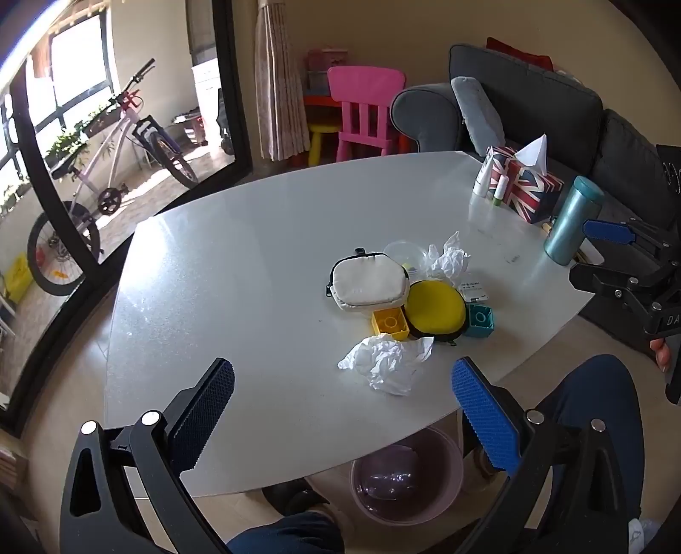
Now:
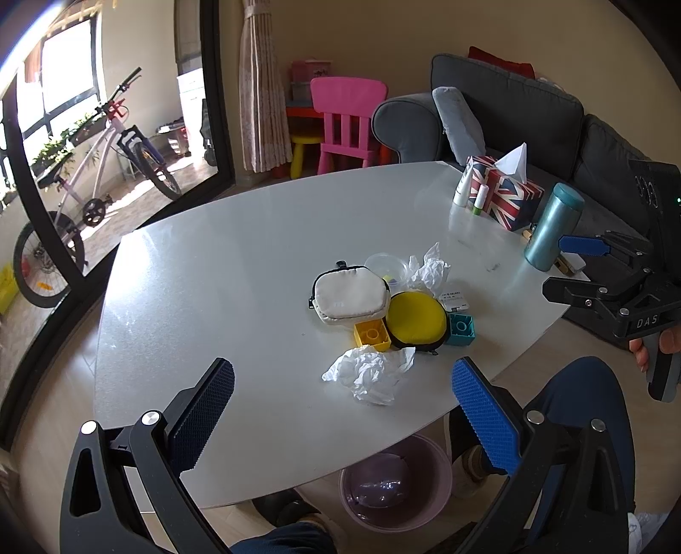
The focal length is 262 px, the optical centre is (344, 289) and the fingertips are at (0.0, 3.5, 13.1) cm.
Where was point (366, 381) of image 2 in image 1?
[382, 370]
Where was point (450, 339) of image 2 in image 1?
[469, 330]
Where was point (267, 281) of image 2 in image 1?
[283, 268]
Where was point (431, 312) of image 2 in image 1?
[450, 302]
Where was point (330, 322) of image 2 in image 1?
[347, 309]
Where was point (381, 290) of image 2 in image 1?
[400, 278]
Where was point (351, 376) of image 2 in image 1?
[367, 365]
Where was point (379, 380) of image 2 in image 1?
[396, 370]
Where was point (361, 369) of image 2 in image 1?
[378, 358]
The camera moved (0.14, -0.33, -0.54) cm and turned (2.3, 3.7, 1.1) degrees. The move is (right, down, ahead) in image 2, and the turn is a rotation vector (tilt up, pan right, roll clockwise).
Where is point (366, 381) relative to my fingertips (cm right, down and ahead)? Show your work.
Same point in image 1: (382, 370)
Lens distortion: small
With the camera's turn undone = (382, 370) rotated by (-2.3, -3.7, -1.1) degrees = (367, 380)
Shift in x = 367 - 366 = 1 px, too small to triangulate
Depth by eye ≈ 23.9 cm
Right of the camera ≈ 2.1 cm
Down from the camera ≈ 8.8 cm
Offset = (right, down, depth) - fingertips = (2.1, 8.8, 23.9) - (0.0, 3.5, 13.1) = (2.1, 5.3, 10.8) cm
Between the fingers? no
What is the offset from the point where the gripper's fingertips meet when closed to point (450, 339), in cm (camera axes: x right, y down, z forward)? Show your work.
Same point in image 1: (469, 330)
Lens distortion: small
With the camera's turn undone = (469, 330) rotated by (-2.3, -3.7, -1.1) degrees = (450, 337)
Shift in y = 337 - 339 = -2 px, too small to triangulate
Depth by eye ≈ 27.6 cm
Right of the camera ≈ 12.1 cm
Down from the camera ≈ 5.7 cm
Offset = (right, down, depth) - fingertips = (12.1, 5.7, 27.6) - (0.0, 3.5, 13.1) = (12.1, 2.2, 14.5) cm
Between the fingers? no
